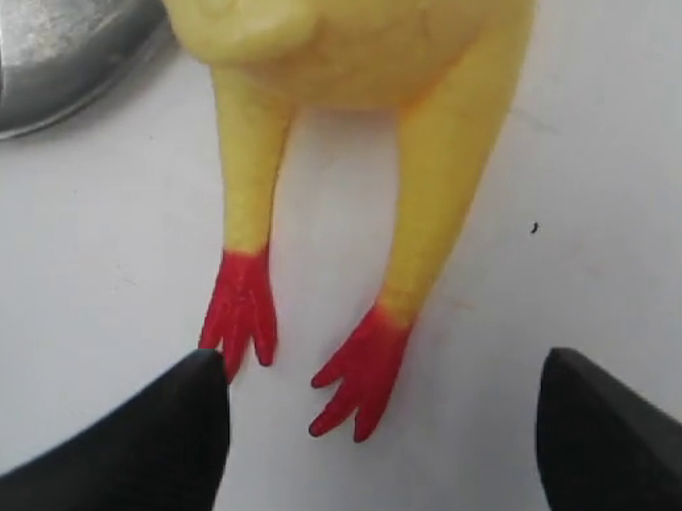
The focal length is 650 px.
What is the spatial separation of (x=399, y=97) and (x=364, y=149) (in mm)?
48

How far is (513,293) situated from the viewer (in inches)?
7.23

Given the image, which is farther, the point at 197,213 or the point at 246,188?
the point at 197,213

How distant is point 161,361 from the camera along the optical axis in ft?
0.81

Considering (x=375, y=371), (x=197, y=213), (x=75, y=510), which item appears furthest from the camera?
(x=197, y=213)

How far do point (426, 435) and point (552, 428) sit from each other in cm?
9.8

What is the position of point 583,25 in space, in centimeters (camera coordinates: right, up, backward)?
(6.2, 5.9, -16.5)

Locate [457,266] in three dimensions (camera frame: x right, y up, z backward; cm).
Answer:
(3.4, -0.3, -19.0)

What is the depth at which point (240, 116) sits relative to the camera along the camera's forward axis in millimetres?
191

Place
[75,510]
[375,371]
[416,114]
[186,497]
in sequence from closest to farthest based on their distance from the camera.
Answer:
[75,510] → [186,497] → [416,114] → [375,371]

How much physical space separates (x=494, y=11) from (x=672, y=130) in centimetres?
5.8

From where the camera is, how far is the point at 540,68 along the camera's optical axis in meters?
0.17

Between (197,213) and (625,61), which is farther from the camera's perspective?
(197,213)

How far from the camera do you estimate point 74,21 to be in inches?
9.17

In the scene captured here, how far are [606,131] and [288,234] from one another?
10.1 centimetres

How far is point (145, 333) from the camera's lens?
247 millimetres

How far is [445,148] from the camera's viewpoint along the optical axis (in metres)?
0.16

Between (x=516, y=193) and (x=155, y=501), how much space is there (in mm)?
126

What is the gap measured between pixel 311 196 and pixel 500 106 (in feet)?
0.23

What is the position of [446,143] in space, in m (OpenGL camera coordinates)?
(0.026, 0.028, -0.161)

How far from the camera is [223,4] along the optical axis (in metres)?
0.12

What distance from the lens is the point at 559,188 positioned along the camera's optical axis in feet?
0.57
